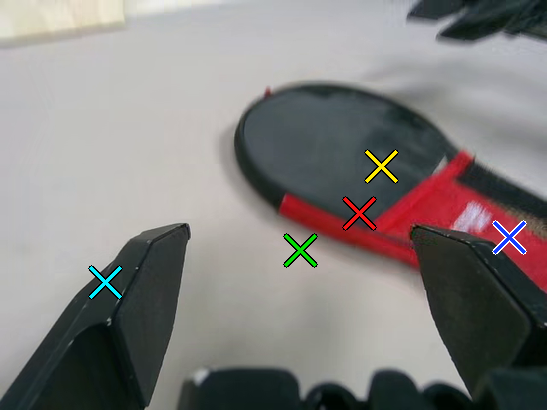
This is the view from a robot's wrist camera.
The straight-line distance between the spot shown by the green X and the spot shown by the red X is 0.042 metres.
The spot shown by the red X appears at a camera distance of 0.193 metres.
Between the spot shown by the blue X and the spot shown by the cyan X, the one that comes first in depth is the spot shown by the cyan X.
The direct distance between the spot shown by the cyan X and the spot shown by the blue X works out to 0.224 metres.
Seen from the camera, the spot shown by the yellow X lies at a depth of 0.232 metres.
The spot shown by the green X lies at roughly 0.180 metres from the camera.
